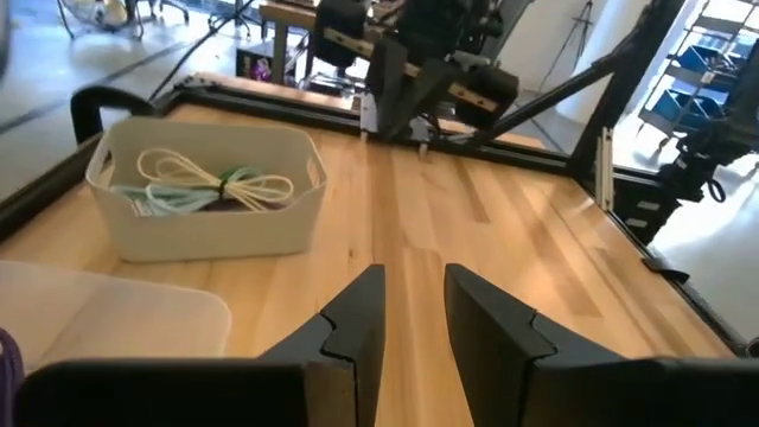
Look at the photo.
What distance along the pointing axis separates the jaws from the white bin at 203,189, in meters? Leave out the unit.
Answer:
0.272
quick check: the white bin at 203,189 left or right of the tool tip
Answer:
left
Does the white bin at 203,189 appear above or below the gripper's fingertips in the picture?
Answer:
above
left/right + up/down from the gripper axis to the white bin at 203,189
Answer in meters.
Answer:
left by 0.190, then down by 0.049
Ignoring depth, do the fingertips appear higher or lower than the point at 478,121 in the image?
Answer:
lower
